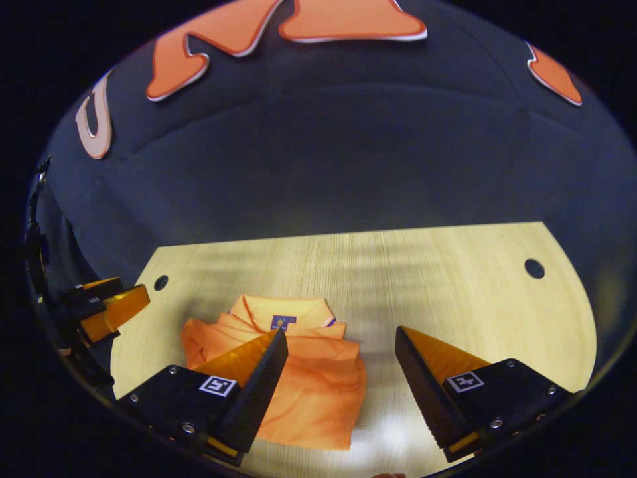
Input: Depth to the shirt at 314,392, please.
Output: 207 millimetres
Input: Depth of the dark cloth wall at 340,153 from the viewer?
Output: 270 millimetres
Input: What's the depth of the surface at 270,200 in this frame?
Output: 357 millimetres
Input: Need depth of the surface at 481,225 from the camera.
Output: 379 millimetres
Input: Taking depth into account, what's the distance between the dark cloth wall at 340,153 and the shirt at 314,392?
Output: 364 millimetres
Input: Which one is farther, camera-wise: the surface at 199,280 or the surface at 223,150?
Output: the surface at 199,280
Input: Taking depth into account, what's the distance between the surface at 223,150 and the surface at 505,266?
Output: 542 millimetres
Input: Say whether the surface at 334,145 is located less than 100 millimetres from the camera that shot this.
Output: no
